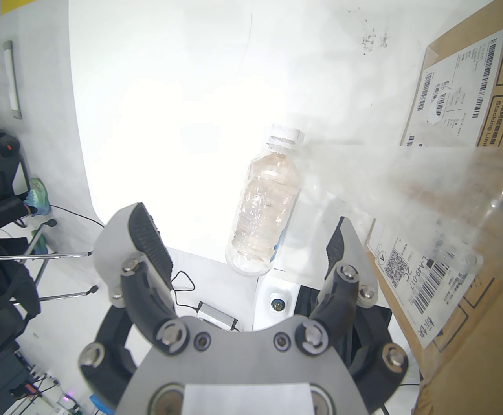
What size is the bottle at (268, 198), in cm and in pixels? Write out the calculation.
Real size ≈ 17.4 cm
Edges: (247, 276), (288, 128)
Size in the image = √((288 − 247)² + (276 − 128)²) = 154 px
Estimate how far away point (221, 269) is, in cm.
115.9
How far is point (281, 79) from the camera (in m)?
0.20
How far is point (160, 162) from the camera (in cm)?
28.1
